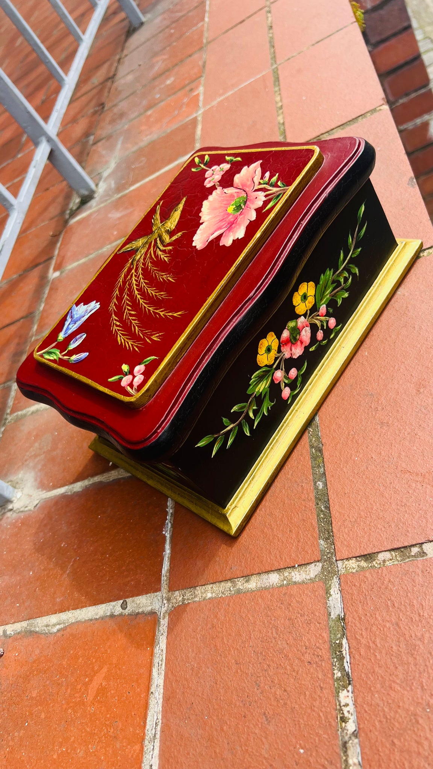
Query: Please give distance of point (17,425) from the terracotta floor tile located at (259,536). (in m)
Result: ~0.414 m
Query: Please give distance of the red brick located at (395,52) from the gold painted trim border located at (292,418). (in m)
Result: ~0.900 m
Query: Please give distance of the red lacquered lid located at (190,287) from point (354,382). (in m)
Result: ~0.192 m
